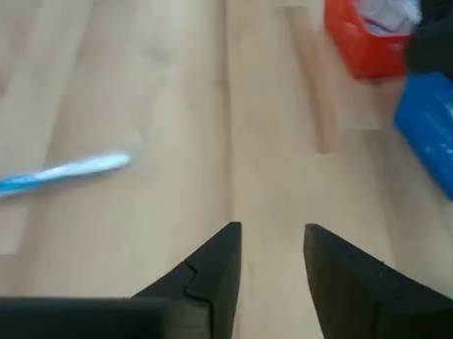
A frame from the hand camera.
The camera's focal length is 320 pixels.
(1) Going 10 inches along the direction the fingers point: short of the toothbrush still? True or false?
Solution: false
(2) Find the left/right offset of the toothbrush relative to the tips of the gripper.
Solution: 6.4 inches left
